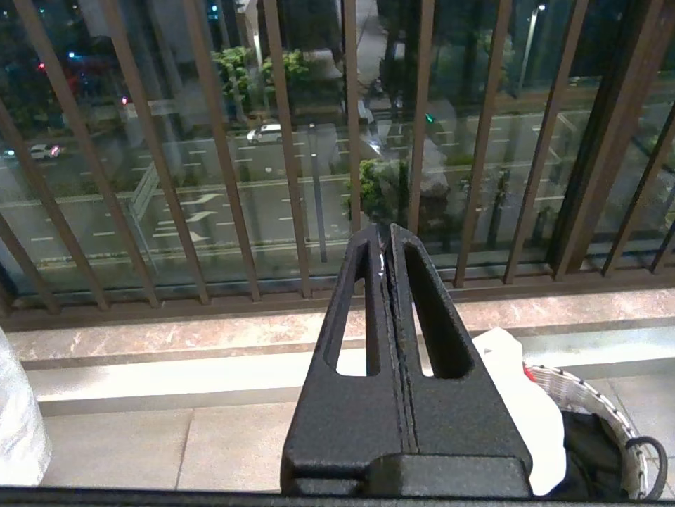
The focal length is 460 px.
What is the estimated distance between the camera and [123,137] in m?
0.878

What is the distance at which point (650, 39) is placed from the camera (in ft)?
2.630

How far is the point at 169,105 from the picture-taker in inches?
33.01

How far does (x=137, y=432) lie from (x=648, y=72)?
4.818 ft

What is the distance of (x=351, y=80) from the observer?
81.8 cm

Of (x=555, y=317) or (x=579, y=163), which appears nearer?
(x=579, y=163)

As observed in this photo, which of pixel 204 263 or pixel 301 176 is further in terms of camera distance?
pixel 204 263

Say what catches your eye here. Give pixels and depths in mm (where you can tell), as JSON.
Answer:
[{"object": "laundry basket", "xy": [605, 411], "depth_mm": 880}, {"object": "balcony bars", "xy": [285, 141], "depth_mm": 888}, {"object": "pale tiled floor", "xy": [229, 451], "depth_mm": 1209}, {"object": "white T-shirt", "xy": [517, 401]}]

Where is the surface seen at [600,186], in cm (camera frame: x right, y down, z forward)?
(57.8, -14.6, 99.4)

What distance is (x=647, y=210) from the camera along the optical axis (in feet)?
3.515

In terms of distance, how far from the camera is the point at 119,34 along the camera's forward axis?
74.9 cm

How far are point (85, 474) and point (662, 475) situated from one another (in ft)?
4.225

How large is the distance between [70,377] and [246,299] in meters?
0.549

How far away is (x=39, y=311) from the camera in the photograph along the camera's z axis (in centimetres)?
117.6

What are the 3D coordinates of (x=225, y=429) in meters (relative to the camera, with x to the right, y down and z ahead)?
(-0.312, 0.486, 1.256)

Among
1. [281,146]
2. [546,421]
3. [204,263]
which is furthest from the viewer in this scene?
[204,263]

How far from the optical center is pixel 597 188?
3.266 ft

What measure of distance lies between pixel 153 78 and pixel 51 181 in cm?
33.9
